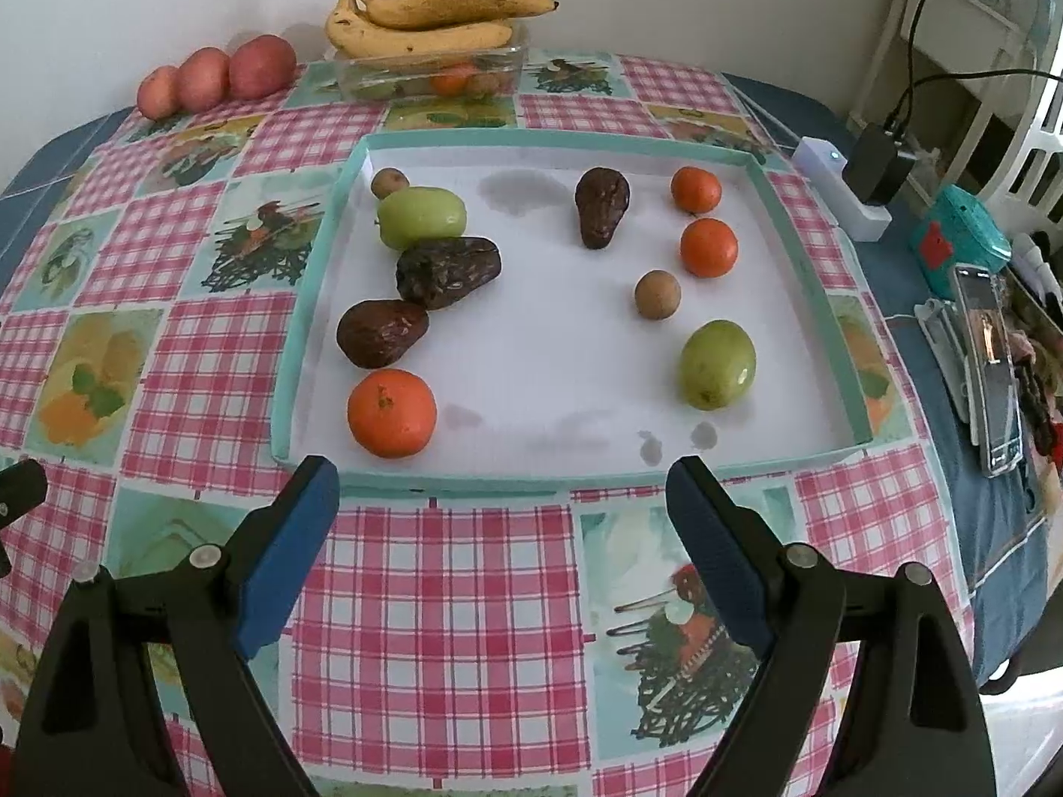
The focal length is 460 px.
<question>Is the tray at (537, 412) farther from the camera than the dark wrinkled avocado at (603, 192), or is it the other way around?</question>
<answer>The dark wrinkled avocado is the farther one.</answer>
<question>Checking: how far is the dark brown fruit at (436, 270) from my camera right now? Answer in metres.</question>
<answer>Depth: 0.223 m.</answer>
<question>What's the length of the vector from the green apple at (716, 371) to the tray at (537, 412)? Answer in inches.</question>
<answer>They're about 3.4 in apart.</answer>
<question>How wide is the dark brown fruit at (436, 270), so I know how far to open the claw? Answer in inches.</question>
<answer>Somewhere near 1.3 in.</answer>
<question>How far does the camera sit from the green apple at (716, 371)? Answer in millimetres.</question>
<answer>Around 191 mm.</answer>
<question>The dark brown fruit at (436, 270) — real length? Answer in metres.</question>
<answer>0.054 m, roughly.</answer>
